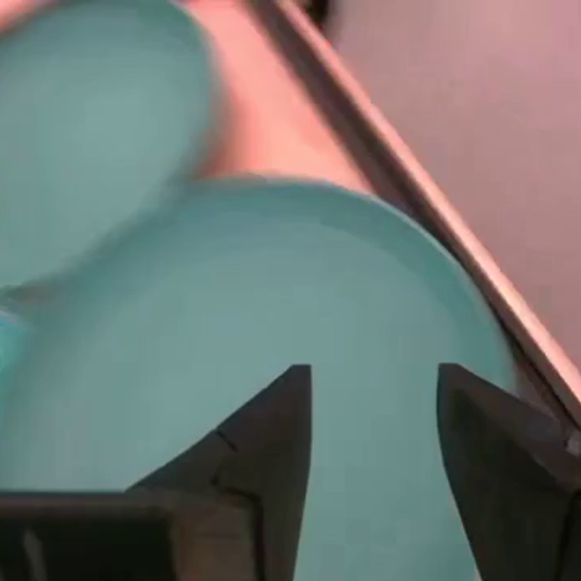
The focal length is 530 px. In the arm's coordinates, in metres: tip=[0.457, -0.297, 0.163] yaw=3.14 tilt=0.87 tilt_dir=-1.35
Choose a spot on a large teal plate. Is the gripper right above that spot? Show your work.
Large teal plate: pixel (65, 128)
Spot straight below the gripper: (428, 483)
Offset right in the picture ≈ -0.257 m
Offset up in the picture ≈ 0.274 m
Picture right, in the arm's axes = (cos(yaw), sin(yaw)) = (cos(3.14), sin(3.14)) = (-1.000, 0.002)
Picture up, in the arm's axes = (-sin(yaw), cos(yaw)) = (-0.002, -1.000)
Move = offset right × picture right + offset up × picture up = -0.257 × (-1.000, 0.002) + 0.274 × (-0.002, -1.000) = (0.256, -0.275) m
Target = tip + move = (0.457, -0.297) + (0.256, -0.275) = (0.713, -0.572) m
Distance to move = √(0.256² + (-0.275)²) = 0.376 m
Lined up (within 0.02 m)? 0.376 ≥ 0.02, so no
